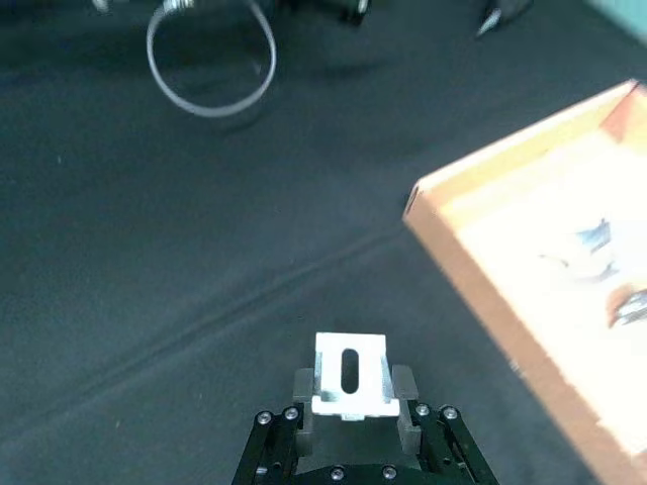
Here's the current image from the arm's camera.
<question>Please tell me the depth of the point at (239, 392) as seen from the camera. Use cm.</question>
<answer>approx. 21.8 centimetres</answer>
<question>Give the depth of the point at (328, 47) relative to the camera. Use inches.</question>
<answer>approx. 13.8 inches</answer>
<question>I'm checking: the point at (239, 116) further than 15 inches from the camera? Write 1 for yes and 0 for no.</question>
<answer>0</answer>
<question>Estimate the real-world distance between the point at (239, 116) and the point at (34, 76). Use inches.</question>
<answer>approx. 6.6 inches</answer>
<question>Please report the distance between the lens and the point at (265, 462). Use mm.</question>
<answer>approx. 117 millimetres</answer>
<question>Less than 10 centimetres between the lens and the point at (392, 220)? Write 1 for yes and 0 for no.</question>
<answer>0</answer>
